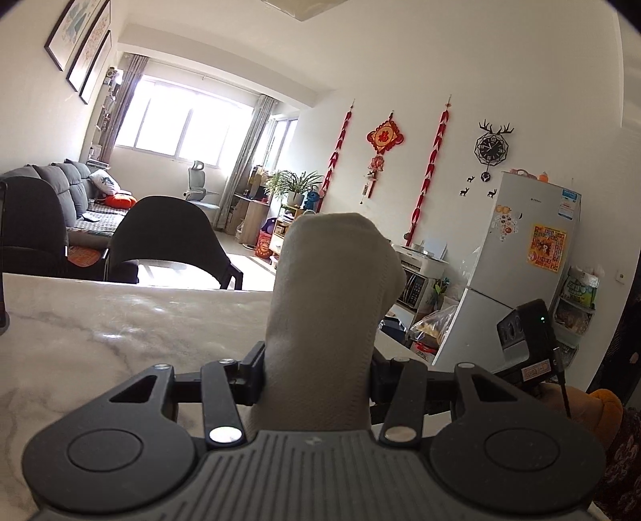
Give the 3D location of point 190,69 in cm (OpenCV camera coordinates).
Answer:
(-200.0, -337.9, 367.9)

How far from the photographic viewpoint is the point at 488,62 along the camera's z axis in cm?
166.9

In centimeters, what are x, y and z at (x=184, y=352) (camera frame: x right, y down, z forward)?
(-16.3, 9.5, 34.5)

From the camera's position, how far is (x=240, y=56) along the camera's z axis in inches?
121.18

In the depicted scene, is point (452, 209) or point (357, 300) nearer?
point (357, 300)

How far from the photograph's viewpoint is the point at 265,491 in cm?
4.4

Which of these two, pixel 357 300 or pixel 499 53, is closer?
pixel 357 300

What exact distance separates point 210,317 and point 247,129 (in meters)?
5.037

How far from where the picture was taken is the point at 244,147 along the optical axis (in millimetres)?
4732

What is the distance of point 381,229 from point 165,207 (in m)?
2.232

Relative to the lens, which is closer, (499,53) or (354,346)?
(354,346)

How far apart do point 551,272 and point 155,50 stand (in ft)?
14.605

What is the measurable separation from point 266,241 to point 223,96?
8.958 feet

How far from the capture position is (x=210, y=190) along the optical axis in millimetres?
4833

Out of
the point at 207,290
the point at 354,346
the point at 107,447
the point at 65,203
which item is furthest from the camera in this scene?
the point at 65,203

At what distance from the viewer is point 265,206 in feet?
14.524

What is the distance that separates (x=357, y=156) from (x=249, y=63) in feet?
6.644

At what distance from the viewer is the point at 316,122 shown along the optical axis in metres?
3.823

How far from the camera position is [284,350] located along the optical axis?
0.367ft

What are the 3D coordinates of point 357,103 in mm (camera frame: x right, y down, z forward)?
(536, -2148, 3220)

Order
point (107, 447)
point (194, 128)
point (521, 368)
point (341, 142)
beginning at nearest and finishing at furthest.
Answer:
point (107, 447) < point (521, 368) < point (341, 142) < point (194, 128)

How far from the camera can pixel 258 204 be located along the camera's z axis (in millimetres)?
4372

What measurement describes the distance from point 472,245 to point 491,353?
1003 millimetres
